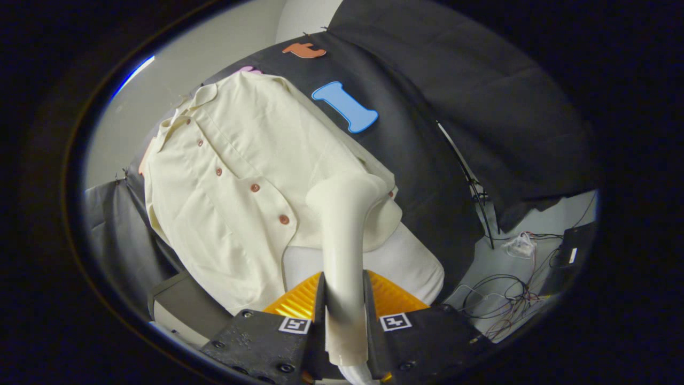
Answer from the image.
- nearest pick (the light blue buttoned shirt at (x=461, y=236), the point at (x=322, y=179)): No light blue buttoned shirt visible.
- lens-to-dark cloth at (x=455, y=107) distance: 0.57 m.
- the cream shirt at (x=230, y=177) distance from lens: 0.24 m.
- the point at (x=246, y=101) camera distance: 0.26 m.
- depth of the steamer at (x=342, y=240): 0.14 m.
